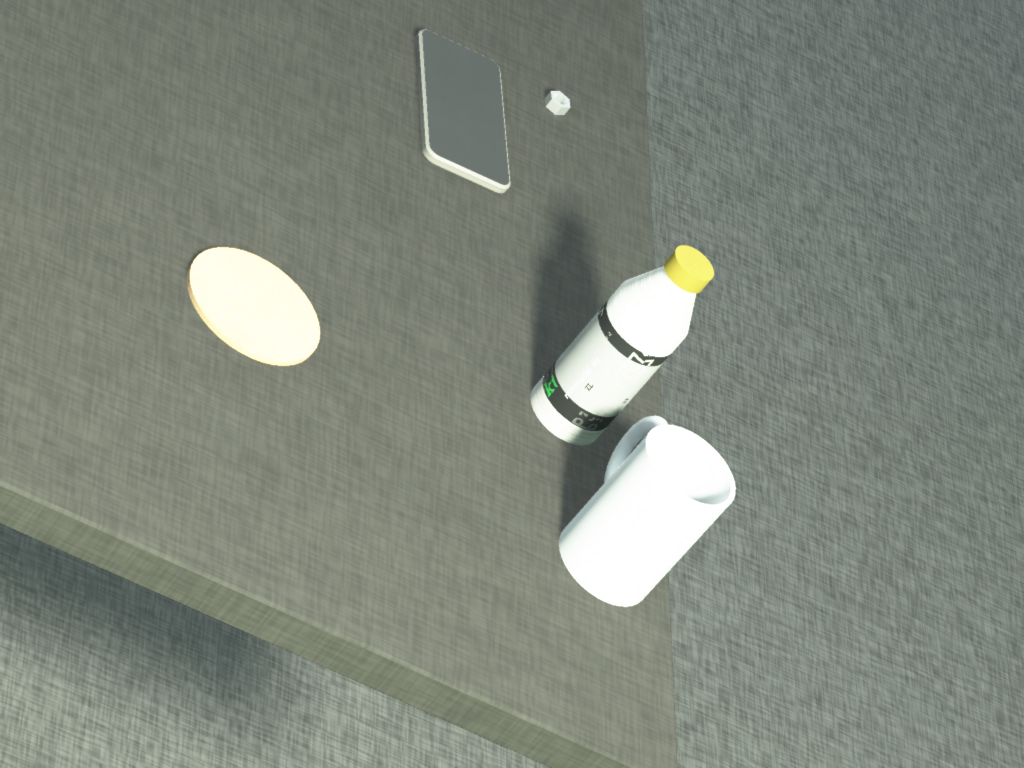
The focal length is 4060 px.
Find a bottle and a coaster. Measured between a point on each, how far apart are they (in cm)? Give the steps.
Bottle: at (620, 348), depth ≈ 262.6 cm
Coaster: at (253, 306), depth ≈ 257.3 cm
Offset in the image plane ≈ 23.6 cm
Depth offset = 262.6 − 257.3 = 5.3 cm
Straight-line distance = √(offset in the image plane² + depth offset²) = √(23.6² + 5.3²) = 24.2 cm
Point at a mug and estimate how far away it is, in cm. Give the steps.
Pixel: (646, 511)
Opposite edges: (576, 579), (703, 440)
Size in pixels = √((703 − 576)² + (579 − 440)²) = 188 px
Physical size ≈ 12.0 cm
Depth = focal length × physical size / size in pixels = 4060 × 12.0 / 188 = 259.1 cm
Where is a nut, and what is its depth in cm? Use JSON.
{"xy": [557, 102], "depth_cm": 293.6}
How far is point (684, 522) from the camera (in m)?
2.537
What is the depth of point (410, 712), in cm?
347.6
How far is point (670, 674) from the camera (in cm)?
256.9
